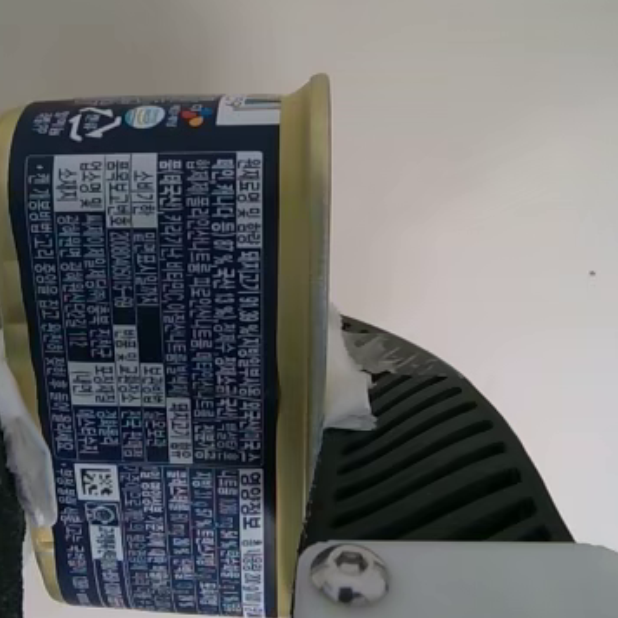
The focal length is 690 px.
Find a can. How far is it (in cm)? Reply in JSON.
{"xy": [162, 221], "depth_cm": 9.0}
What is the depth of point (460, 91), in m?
0.19
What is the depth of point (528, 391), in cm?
23.3
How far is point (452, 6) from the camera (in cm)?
18.6
